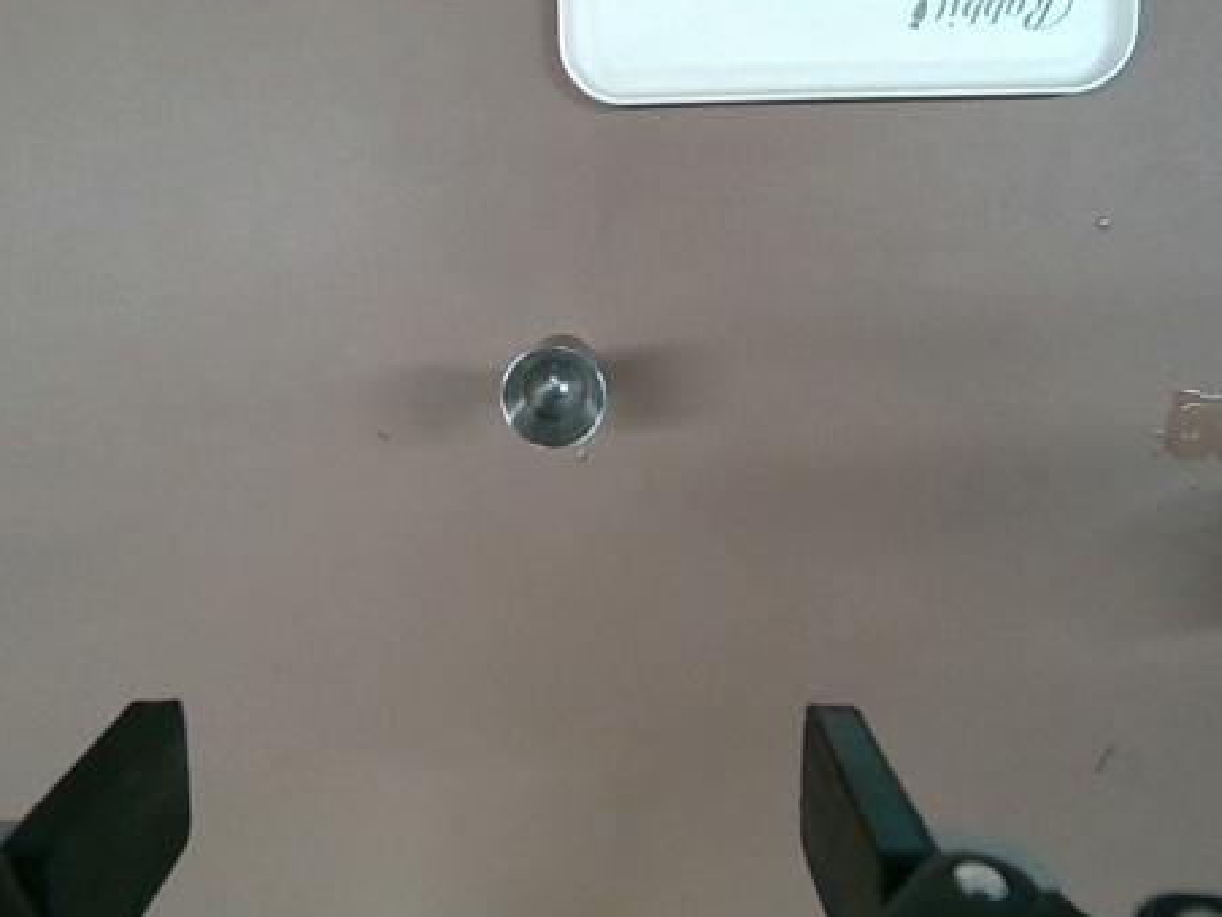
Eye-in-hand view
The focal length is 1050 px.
Q: Determine whether the jigger is wider than 2 cm.
A: yep
